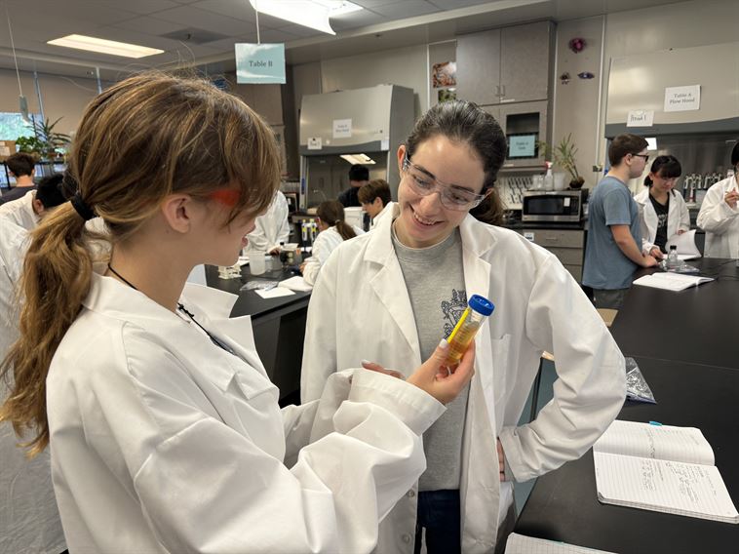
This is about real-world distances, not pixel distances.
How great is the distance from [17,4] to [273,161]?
15.4 ft

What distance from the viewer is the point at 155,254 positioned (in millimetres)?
706

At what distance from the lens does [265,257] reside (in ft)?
11.4

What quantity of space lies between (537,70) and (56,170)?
4429 millimetres

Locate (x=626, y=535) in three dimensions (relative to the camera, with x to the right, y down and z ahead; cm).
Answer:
(49, 49, 92)

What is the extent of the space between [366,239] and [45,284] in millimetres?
728

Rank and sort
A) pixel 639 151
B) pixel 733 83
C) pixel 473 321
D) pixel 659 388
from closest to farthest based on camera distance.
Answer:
pixel 473 321
pixel 659 388
pixel 639 151
pixel 733 83

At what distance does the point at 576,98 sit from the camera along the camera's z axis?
5098mm

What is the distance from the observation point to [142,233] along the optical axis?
2.27ft

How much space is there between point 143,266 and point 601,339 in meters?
0.92

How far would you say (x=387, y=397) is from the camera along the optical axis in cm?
86

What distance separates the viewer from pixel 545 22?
15.6 feet

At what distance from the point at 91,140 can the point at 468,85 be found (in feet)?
16.8

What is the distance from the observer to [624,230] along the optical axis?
299cm

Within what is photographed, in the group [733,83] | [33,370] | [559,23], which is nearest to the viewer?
[33,370]

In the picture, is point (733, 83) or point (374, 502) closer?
point (374, 502)

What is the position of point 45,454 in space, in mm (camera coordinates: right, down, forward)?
(-1294, 707, 1940)

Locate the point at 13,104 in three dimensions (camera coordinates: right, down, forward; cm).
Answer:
(-475, -230, 648)

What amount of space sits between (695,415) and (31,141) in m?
4.99

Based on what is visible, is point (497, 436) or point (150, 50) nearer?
point (497, 436)

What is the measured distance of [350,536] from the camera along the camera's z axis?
71 centimetres

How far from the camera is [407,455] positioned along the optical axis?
77cm

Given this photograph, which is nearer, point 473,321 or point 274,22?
point 473,321
